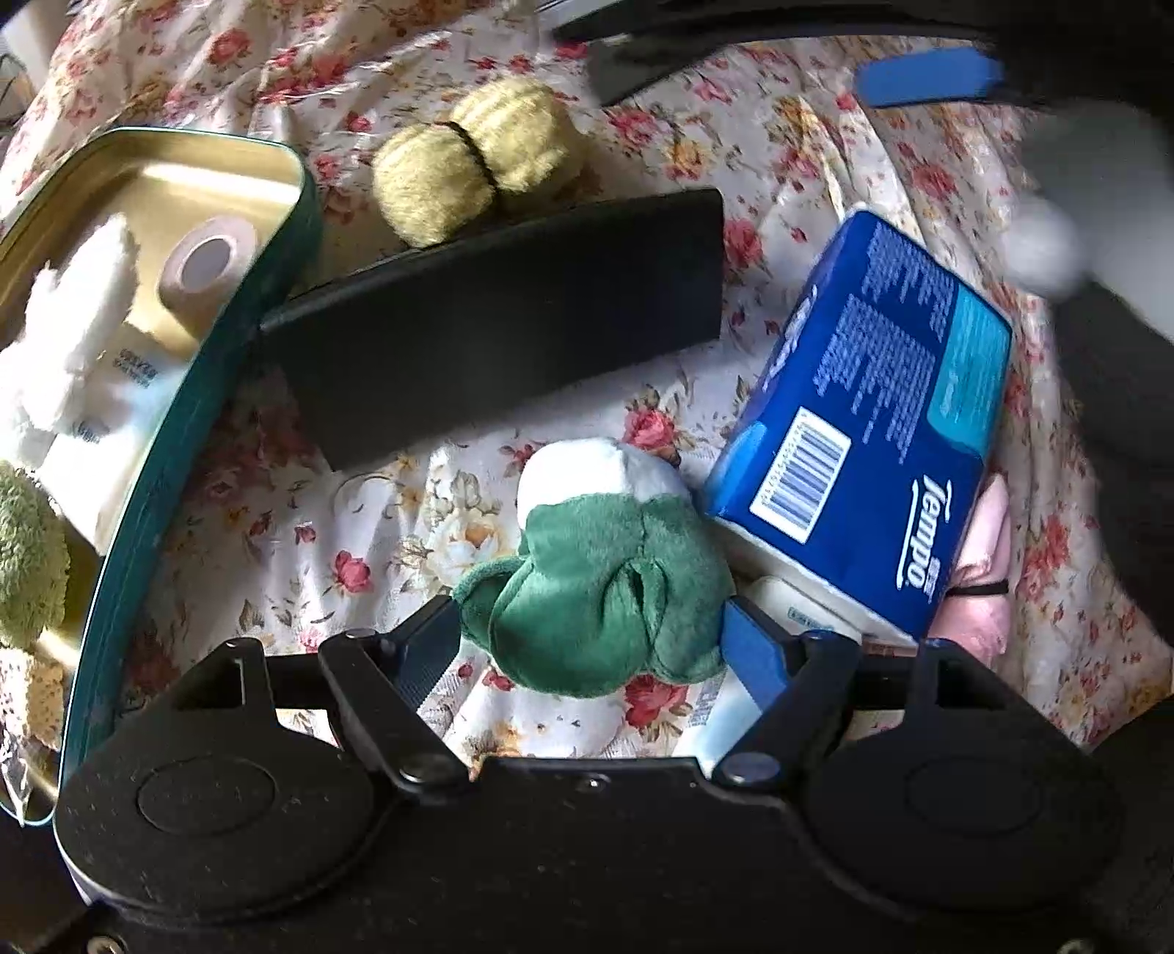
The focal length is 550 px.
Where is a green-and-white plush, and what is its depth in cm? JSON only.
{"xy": [602, 572], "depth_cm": 13.7}
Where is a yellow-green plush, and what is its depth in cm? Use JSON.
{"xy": [469, 161], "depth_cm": 18.0}
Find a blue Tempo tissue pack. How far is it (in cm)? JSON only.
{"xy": [866, 410], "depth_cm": 17.1}
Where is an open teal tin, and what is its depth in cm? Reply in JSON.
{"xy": [221, 353], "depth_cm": 15.4}
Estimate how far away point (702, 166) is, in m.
0.244
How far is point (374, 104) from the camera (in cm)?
22.0
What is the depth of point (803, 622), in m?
0.179
